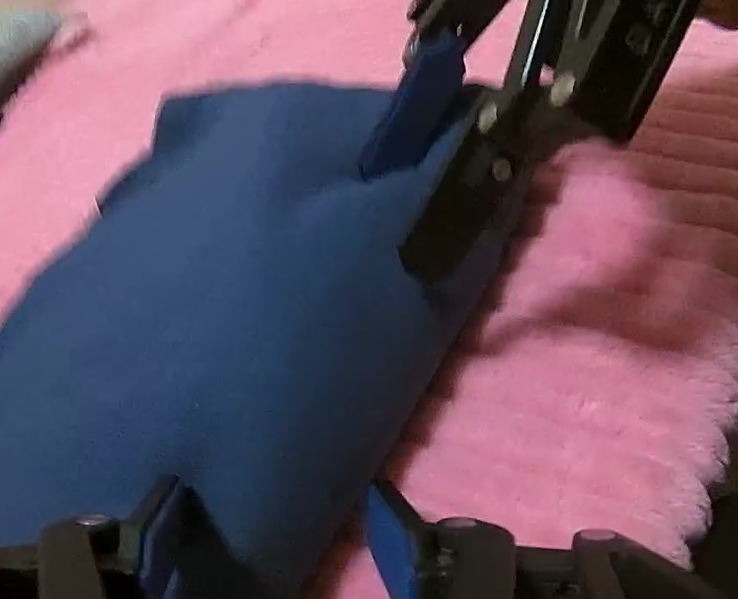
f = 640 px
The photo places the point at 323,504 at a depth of 15.9 cm.
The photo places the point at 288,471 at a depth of 15.7 cm.
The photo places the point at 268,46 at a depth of 45.2 cm.
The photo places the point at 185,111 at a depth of 31.6 cm.
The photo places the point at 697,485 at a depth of 14.6 cm.
